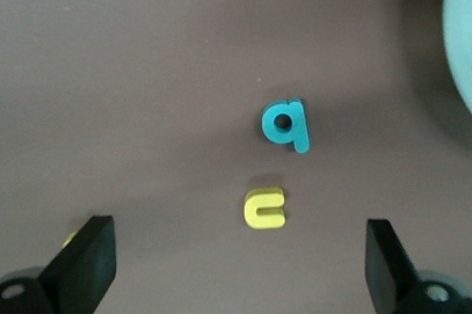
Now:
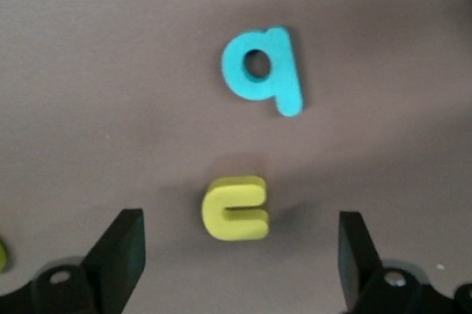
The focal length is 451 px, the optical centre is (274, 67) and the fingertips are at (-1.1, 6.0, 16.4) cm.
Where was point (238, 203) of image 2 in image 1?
[266, 205]
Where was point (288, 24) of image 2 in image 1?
[302, 97]
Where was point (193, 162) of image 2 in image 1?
[238, 179]
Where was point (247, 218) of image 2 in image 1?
[272, 214]
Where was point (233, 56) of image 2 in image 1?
[269, 117]
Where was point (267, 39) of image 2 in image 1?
[290, 108]
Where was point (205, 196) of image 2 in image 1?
[246, 200]
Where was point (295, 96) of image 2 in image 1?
[305, 142]
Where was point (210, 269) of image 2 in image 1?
[247, 248]
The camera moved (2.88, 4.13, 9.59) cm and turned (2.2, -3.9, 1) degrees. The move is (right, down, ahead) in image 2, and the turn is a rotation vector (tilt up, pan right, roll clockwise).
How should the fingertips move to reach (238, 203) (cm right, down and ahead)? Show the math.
Match in image 1: (266, 205)
Lens distortion: small
With the camera's turn undone = (266, 205) rotated by (-2.2, 3.9, -1) degrees = (299, 224)
Shift in x = 299 - 238 = 61 px
Pixels from centre = 299 - 274 = 25 px
Depth = (focal length × move right - pixels from centre × move ahead) / shift = (451 × 2.88 - 25 × 9.59) / 61 = (1298.88 - 239.75) / 61 = 1059.13 / 61 = 17.4 cm
Right of the camera = (x - centre x) × depth / focal length = (238 - 274) × 17.4 / 451 = -1.4 cm
Down from the camera = (y - centre y) × depth / focal length = (203 - 67) × 17.4 / 451 = 5.2 cm
Offset = (right, down, depth) - fingertips = (-1.4, 5.2, 17.4) - (-1.1, 6.0, 16.4) = (-0.3, -0.8, 1.0) cm
Between the fingers? maybe
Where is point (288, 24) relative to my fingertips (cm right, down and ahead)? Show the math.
Match in image 1: (302, 97)
Lens distortion: small
With the camera's turn undone = (302, 97) rotated by (-2.2, 3.9, -1) degrees = (334, 114)
Shift in y = 114 - 24 = 90 px
Pixels from centre = 114 - 67 = 47 px
Depth = (focal length × move down - pixels from centre × move ahead) / shift = (451 × 4.13 - 47 × 9.59) / 90 = (1862.63 - 450.73) / 90 = 1411.9 / 90 = 15.7 cm
Right of the camera = (x - centre x) × depth / focal length = (288 - 274) × 15.7 / 451 = 0.5 cm
Down from the camera = (y - centre y) × depth / focal length = (24 - 67) × 15.7 / 451 = -1.5 cm
Offset = (right, down, depth) - fingertips = (0.5, -1.5, 15.7) - (-1.1, 6.0, 16.4) = (1.6, -7.5, -0.7) cm
Between the fingers? no
